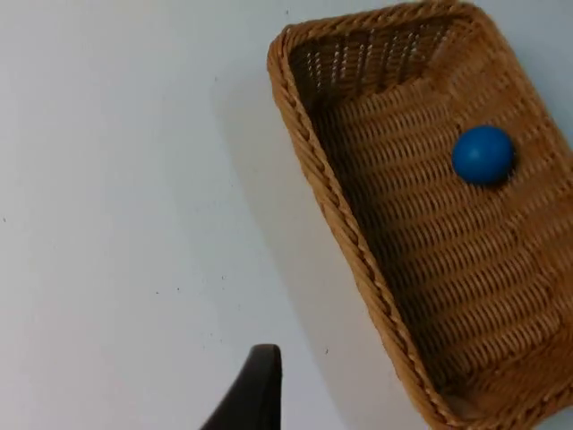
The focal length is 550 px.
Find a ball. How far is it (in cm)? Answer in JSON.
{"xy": [483, 155], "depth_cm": 40.9}
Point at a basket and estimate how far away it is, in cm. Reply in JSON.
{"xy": [421, 225], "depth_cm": 42.3}
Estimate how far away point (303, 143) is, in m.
0.36
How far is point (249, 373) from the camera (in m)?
0.10
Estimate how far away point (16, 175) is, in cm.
38.2
